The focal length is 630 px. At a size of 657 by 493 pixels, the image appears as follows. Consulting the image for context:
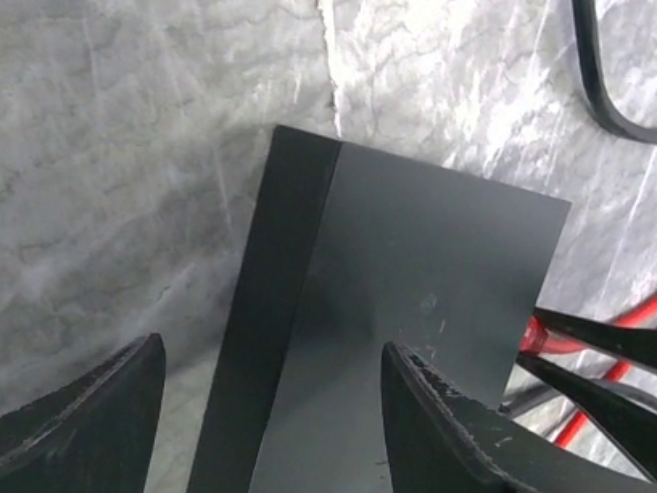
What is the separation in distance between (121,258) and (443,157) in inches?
4.05

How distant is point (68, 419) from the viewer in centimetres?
9.2

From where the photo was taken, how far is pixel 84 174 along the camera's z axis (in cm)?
12.7

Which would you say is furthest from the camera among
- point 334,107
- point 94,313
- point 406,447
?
point 334,107

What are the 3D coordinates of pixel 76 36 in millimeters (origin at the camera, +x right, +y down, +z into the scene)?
(-48, -40, 118)

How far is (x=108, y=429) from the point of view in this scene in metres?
0.107

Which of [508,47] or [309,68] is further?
[508,47]

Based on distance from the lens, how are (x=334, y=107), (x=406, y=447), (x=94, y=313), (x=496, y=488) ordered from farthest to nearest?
(x=334, y=107) → (x=94, y=313) → (x=406, y=447) → (x=496, y=488)

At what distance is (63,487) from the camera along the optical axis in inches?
3.38

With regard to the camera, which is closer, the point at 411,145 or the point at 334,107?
the point at 334,107

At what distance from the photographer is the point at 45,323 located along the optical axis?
0.428ft

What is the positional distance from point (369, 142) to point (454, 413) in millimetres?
93

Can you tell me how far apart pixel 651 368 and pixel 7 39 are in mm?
196

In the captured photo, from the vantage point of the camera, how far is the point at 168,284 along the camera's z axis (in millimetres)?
147

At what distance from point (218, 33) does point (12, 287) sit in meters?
0.069

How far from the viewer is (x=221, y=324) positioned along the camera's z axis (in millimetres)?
160

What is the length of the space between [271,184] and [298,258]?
2.1 centimetres

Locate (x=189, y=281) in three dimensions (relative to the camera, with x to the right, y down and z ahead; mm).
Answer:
(-34, 8, 150)

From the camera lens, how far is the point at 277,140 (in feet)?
0.498

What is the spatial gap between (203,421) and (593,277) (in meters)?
0.191

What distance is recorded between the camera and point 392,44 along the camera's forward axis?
16.8 centimetres

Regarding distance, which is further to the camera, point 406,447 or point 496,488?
point 406,447

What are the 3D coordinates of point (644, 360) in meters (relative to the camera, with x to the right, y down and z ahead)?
(0.099, 0.036, 0.201)
